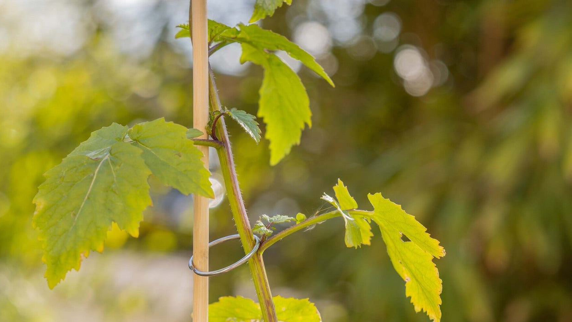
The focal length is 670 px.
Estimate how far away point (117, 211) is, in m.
0.25
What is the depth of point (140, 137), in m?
0.27
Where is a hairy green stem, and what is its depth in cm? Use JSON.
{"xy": [248, 245], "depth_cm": 28.4}
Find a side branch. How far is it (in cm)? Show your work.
Position in the image: (307, 224)
Endpoints: (256, 251), (369, 211)
Span in the image = sqrt((369 - 256)**2 + (251 - 211)**2) = 120 px
Actual span ~ 4.9 cm
Depth = focal length * actual span / span in the image = 670 * 4.9 / 120 = 27.4 cm
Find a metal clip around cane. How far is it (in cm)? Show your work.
Position in the image: (231, 265)
Endpoints: (193, 271), (260, 240)
Span in the image = sqrt((260 - 193)**2 + (271 - 240)**2) = 74 px
Actual span ~ 3.0 cm
Depth = focal length * actual span / span in the image = 670 * 3.0 / 74 = 27.2 cm
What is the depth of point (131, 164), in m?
0.25
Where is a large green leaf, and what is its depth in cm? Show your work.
Position in the image: (110, 189)
Endpoints: (39, 239), (186, 129)
Span in the image = sqrt((186 - 39)**2 + (239 - 129)**2) = 184 px
Actual span ~ 6.9 cm
Depth = focal length * actual span / span in the image = 670 * 6.9 / 184 = 25.1 cm
